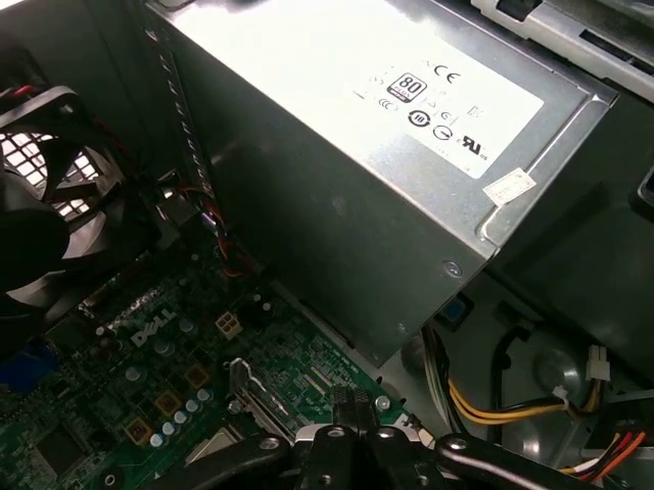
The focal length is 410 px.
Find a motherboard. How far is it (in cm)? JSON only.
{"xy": [185, 359], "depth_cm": 22.0}
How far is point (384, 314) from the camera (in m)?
0.174
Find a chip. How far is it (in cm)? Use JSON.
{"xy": [57, 448], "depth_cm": 19.7}
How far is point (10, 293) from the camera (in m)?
0.162
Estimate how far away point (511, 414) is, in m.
0.173
